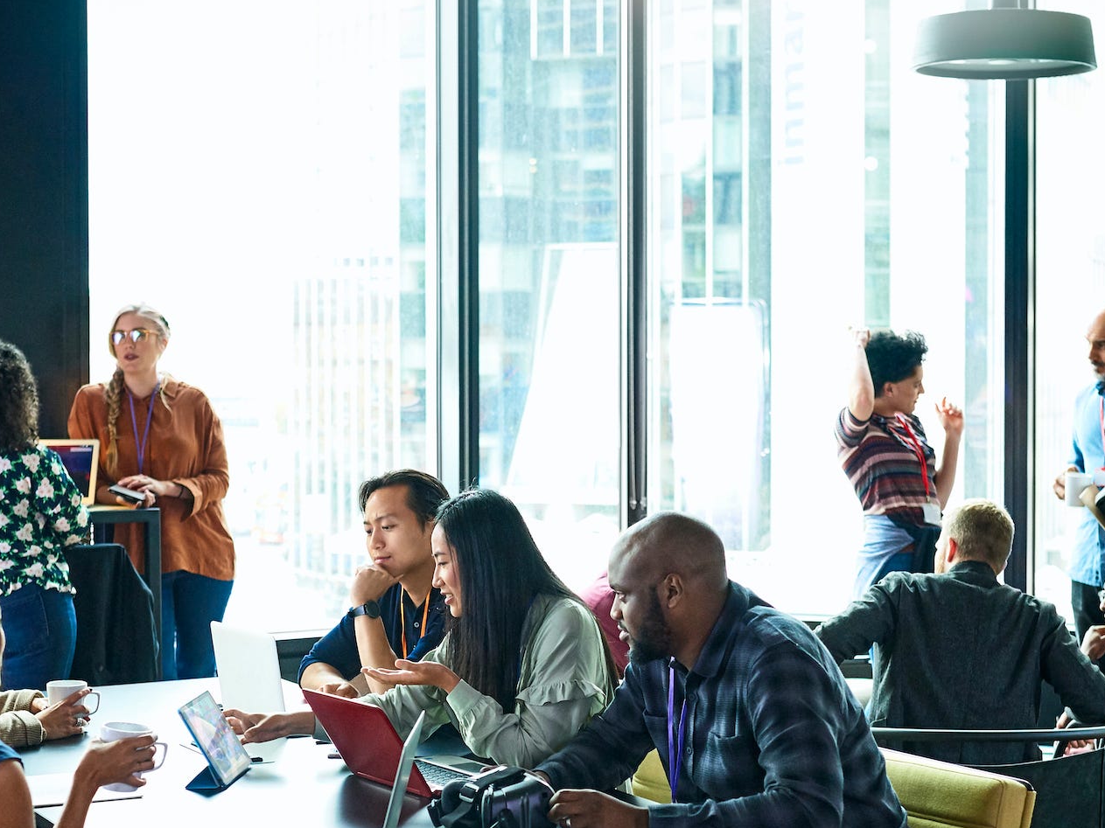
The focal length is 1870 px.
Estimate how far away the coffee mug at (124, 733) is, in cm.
398.2
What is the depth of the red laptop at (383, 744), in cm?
383.2
